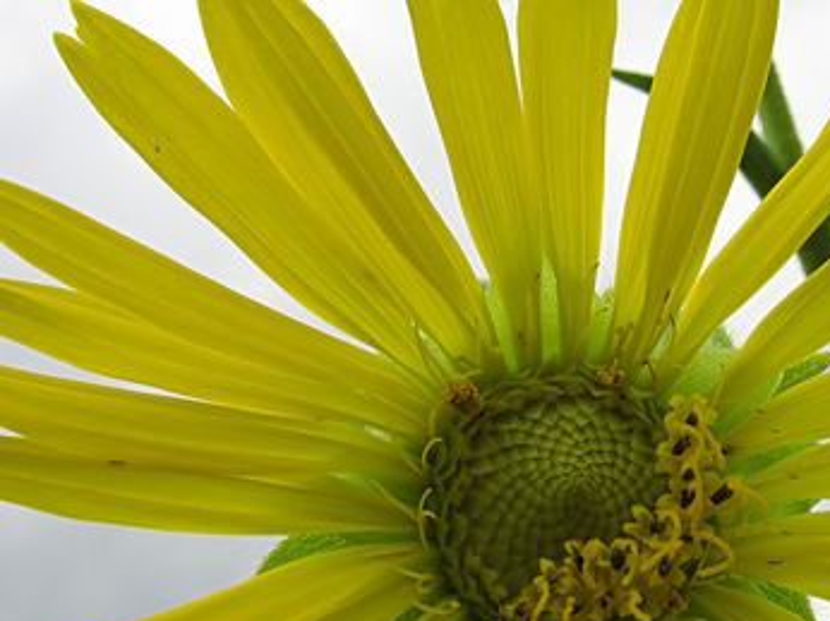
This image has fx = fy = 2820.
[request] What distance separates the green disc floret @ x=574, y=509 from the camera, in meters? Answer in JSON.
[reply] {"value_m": 0.234}
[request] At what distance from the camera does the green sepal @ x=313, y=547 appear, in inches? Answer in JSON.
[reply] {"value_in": 9.3}
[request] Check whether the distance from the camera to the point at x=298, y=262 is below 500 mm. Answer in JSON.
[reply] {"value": true}
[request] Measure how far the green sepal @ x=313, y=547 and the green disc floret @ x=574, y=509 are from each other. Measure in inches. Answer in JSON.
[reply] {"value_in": 0.9}
